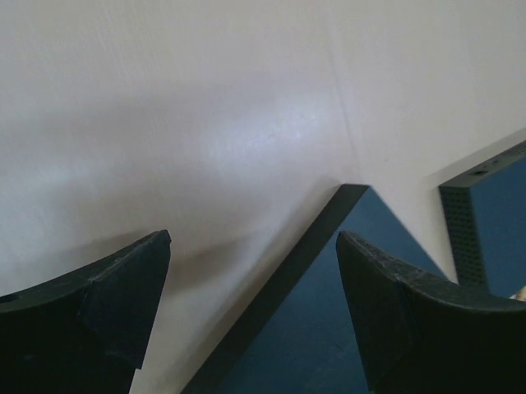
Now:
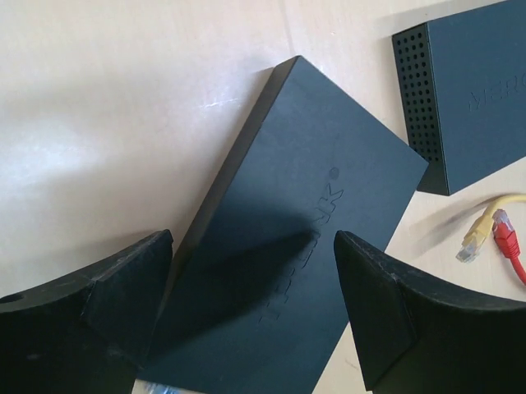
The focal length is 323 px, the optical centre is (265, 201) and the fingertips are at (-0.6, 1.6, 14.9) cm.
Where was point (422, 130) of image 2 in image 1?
[468, 263]
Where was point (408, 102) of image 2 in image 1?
[454, 240]
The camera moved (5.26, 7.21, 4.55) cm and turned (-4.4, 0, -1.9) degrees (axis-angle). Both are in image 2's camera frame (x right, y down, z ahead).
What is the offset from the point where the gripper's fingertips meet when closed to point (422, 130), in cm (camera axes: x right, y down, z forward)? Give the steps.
Same point in image 1: (468, 263)
Lens distortion: small
With the camera's turn undone = (468, 263) rotated by (4.4, 0, 1.9) degrees = (464, 244)
Shift in y = 244 − 130 = 114 px
Pixels from centre = 244 − 201 = 43 px
Depth = (focal length × move down − pixels from centre × move ahead) ÷ shift = (323 × 7.21 − 43 × 4.55) ÷ 114 = (2328.83 − 195.65) ÷ 114 = 2133.18 ÷ 114 = 18.7 cm
Right of the camera = (x − centre x) × depth ÷ focal length = (422 − 265) × 18.7 ÷ 323 = 9.1 cm
Down from the camera = (y − centre y) × depth ÷ focal length = (130 − 201) × 18.7 ÷ 323 = -4.1 cm
Offset = (right, down, depth) − fingertips = (9.1, -4.1, 18.7) − (-0.6, 1.6, 14.9) = (9.7, -5.7, 3.8) cm
Between the fingers? no
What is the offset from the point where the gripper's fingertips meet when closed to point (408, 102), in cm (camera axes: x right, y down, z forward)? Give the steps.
Same point in image 1: (454, 240)
Lens distortion: small
With the camera's turn undone = (454, 240) rotated by (4.4, 0, 1.9) degrees = (452, 221)
Shift in y = 221 − 102 = 119 px
Pixels from centre = 221 − 201 = 20 px
Depth = (focal length × move down − pixels from centre × move ahead) ÷ shift = (323 × 7.21 − 20 × 4.55) ÷ 119 = (2328.83 − 91) ÷ 119 = 2237.83 ÷ 119 = 18.8 cm
Right of the camera ≈ 8.4 cm
Down from the camera ≈ -5.9 cm
Offset = (right, down, depth) − fingertips = (8.4, -5.9, 18.8) − (-0.6, 1.6, 14.9) = (9.0, -7.5, 3.9) cm
Between the fingers? no
